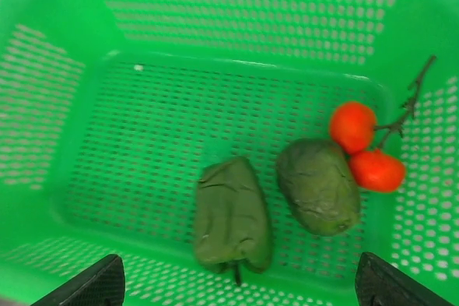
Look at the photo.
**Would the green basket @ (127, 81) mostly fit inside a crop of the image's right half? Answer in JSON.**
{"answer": "no"}

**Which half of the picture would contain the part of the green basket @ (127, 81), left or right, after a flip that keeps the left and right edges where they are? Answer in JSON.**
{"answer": "left"}

